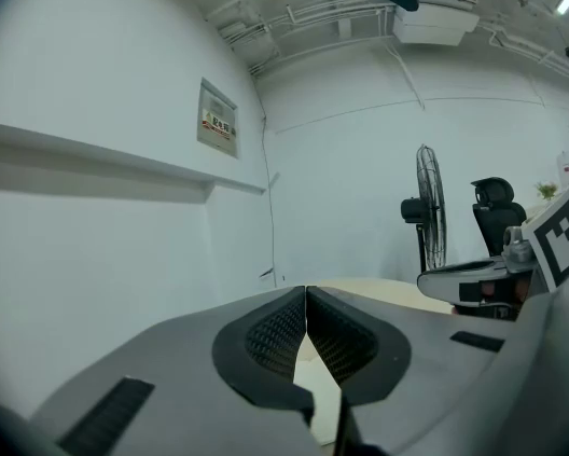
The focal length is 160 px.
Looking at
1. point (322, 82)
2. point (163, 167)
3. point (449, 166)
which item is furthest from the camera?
point (322, 82)

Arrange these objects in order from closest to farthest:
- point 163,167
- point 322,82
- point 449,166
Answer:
point 163,167, point 449,166, point 322,82

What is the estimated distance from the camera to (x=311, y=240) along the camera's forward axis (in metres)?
1.701

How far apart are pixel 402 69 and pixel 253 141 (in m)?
2.025

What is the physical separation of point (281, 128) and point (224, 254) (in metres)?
1.509

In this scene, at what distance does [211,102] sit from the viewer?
3.424ft

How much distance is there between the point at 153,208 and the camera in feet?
2.563

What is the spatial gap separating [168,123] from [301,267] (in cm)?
167.9

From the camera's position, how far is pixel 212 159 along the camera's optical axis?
1020mm

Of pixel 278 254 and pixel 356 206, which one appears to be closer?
pixel 356 206

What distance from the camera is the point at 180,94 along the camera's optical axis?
0.733 m

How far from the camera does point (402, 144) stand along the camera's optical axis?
1.263m

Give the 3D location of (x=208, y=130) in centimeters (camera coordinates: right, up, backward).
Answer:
(-57.9, 69.3, -102.8)

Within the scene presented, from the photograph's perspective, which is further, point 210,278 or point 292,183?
point 292,183

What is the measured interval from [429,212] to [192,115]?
64.65 inches

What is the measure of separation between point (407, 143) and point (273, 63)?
6.372 ft

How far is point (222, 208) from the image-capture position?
1180 millimetres

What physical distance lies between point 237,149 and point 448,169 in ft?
6.985

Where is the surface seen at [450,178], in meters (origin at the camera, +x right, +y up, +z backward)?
(1.697, 0.458, -1.112)

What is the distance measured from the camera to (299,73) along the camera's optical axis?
60.10 inches

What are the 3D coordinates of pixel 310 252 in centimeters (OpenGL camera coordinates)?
(27.7, -26.8, -171.9)

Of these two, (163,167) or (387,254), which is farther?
(387,254)

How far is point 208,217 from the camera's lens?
1.150 m
